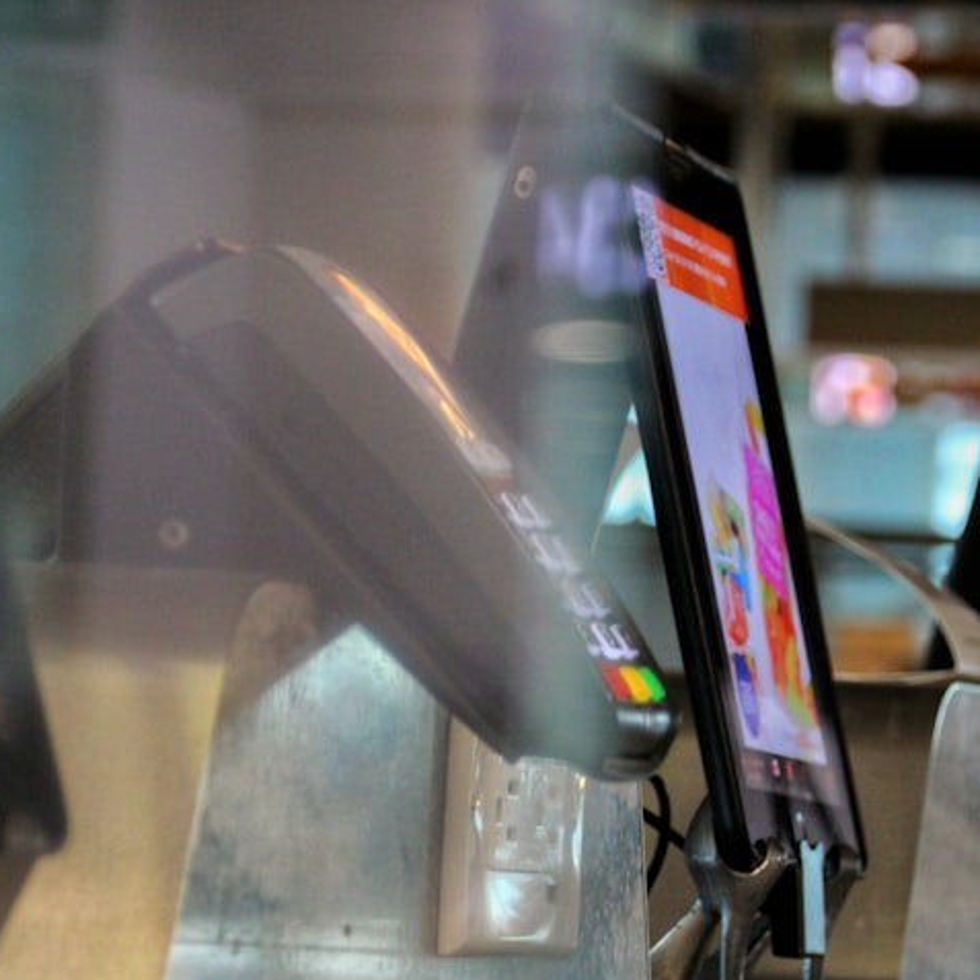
**Sanity check: how long is the colorful screen display at (734,494) really?
[A] 31cm [B] 20cm**
A

**Is the white electrical outlet at (508,853) small enough across to fit a 10cm opening?
[A] No [B] Yes**
B

**The metal display stand at (268,837) — depth?
[A] 292cm [B] 176cm**
B

